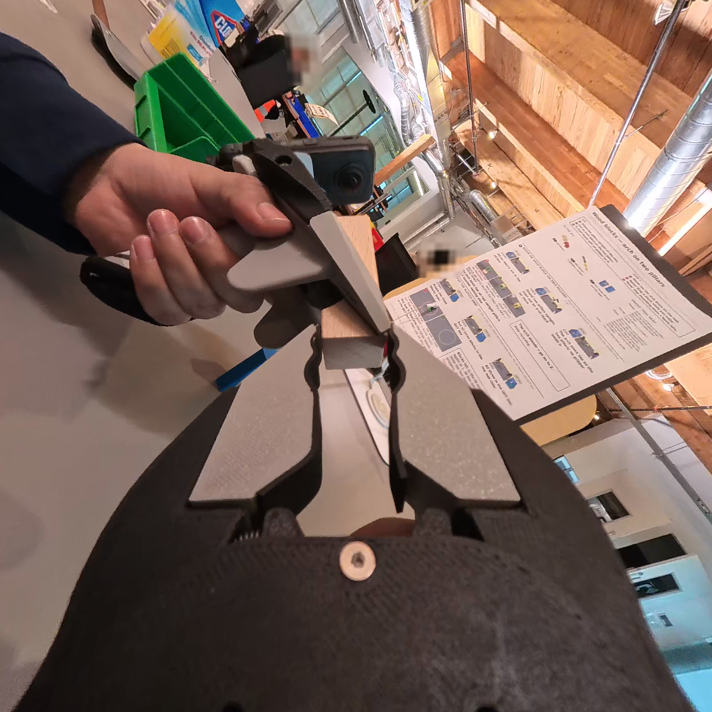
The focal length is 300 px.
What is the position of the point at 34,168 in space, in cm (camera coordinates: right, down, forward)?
(-17.9, -10.5, 16.7)

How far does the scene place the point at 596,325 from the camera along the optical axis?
0.480 metres

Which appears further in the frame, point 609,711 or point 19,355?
point 19,355

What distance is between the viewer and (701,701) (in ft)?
13.005

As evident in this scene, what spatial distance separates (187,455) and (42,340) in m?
0.186

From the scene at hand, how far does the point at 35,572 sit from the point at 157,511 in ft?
0.457

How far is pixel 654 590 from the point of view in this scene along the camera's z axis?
4.765 meters

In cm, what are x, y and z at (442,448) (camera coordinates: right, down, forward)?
(2.1, 2.3, 7.4)

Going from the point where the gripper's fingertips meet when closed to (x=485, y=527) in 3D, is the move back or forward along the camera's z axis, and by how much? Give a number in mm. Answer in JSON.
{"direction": "back", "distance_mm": 94}

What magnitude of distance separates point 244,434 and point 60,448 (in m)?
0.157

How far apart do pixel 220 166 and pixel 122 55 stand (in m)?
0.477

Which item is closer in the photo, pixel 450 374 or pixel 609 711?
pixel 609 711

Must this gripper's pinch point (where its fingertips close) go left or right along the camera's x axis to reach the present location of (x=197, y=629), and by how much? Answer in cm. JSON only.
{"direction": "left", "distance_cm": 2.2}

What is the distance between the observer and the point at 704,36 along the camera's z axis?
212.2 centimetres

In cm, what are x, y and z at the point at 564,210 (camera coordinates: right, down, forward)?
(323.9, -226.0, 463.8)

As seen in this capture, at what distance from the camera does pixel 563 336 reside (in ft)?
1.574

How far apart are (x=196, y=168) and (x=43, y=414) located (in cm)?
16.0

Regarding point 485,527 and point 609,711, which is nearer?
point 609,711

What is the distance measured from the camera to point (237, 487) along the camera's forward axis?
65mm

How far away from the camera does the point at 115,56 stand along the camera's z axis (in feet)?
1.360

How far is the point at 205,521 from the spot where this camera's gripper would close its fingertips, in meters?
0.109

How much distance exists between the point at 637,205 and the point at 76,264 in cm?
340.8

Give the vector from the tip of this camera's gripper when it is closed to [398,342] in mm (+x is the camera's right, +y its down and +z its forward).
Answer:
(17, 9, -34)

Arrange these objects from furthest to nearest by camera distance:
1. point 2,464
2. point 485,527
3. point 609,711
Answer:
1. point 2,464
2. point 485,527
3. point 609,711

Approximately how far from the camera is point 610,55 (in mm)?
2690

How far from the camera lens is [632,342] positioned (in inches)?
18.19

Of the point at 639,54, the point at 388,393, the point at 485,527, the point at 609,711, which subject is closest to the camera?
the point at 609,711
